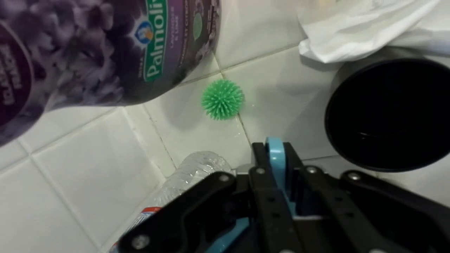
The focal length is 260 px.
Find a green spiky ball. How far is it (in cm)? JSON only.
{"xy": [222, 99], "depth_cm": 23.4}
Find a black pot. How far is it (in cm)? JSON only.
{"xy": [390, 115], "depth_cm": 20.3}
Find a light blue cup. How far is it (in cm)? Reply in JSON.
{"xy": [276, 156], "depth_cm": 15.0}
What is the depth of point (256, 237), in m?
0.086
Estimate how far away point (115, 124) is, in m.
0.306
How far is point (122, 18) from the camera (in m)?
0.123
